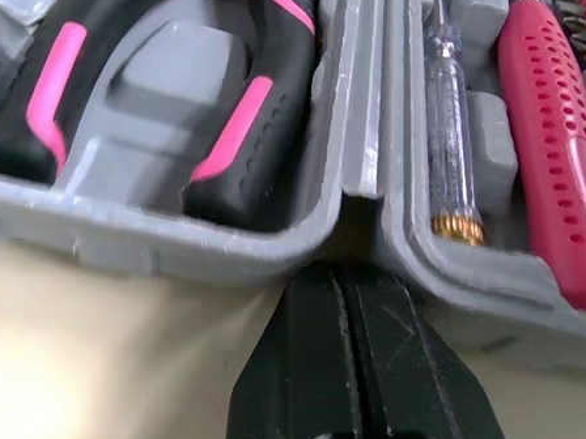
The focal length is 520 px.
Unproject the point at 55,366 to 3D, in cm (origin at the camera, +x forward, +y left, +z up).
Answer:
(8.2, 3.8, -2.4)

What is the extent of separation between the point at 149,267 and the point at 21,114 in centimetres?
3.1

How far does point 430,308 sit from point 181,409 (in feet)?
0.143

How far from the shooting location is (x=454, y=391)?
0.204 feet

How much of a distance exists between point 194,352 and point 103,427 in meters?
0.018

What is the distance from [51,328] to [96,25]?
0.055 m

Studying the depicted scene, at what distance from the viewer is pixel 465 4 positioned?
0.442ft

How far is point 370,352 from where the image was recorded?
0.065m

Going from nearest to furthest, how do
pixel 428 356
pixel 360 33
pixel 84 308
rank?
pixel 428 356, pixel 84 308, pixel 360 33

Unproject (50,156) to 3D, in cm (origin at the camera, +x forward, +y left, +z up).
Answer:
(7.9, 3.8, 1.0)

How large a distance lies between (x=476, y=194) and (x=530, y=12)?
0.065 metres

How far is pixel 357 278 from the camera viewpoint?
0.082 m

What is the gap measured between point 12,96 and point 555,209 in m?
0.102

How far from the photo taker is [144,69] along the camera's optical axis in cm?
10.2

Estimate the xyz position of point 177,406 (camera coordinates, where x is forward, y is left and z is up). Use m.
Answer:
(0.082, 0.019, -0.030)

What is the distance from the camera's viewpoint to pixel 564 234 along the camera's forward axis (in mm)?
99

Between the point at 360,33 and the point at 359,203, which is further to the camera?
the point at 360,33

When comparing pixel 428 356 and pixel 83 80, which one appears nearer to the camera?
pixel 428 356

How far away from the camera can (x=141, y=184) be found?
9.5cm

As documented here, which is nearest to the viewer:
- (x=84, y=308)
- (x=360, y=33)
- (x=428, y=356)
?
(x=428, y=356)

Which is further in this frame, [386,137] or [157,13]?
[157,13]

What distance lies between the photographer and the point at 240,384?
0.068 m

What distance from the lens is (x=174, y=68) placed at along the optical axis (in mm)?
105
